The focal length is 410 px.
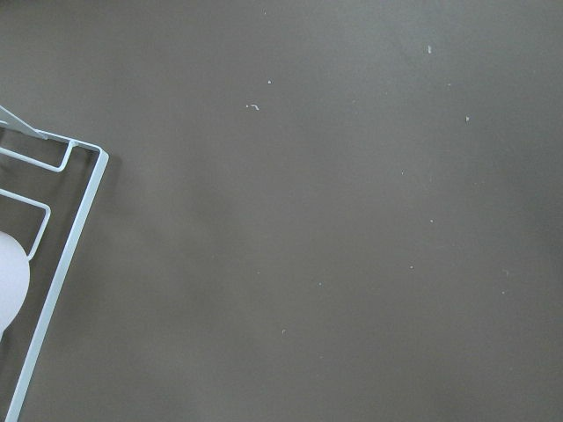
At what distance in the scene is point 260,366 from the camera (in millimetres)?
312

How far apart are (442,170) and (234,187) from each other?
17.6 cm

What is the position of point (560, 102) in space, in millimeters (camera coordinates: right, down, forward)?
(249, -99, 363)

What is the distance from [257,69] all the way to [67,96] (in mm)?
165

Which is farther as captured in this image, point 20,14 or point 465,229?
point 20,14

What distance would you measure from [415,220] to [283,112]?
0.471 feet

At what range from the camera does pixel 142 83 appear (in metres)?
0.354

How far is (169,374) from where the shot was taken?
309mm

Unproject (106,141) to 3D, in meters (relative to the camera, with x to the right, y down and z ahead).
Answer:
(-0.147, -0.061, 0.343)

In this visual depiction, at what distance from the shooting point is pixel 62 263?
0.314m

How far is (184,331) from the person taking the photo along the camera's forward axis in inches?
12.41

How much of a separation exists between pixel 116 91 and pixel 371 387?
0.320 m

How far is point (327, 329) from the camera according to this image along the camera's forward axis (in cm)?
31.9

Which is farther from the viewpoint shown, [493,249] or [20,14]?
[20,14]

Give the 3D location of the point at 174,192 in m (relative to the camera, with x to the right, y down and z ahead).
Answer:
(-0.088, -0.018, 0.336)

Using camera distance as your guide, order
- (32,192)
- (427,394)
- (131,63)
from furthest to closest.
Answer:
(131,63), (32,192), (427,394)

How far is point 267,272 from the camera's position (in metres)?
0.326

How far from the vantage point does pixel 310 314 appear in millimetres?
321

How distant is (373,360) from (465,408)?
78 mm

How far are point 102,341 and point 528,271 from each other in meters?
0.342

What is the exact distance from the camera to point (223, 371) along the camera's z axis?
0.311 meters

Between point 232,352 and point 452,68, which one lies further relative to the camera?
point 452,68

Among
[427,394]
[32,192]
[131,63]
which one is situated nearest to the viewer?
[427,394]
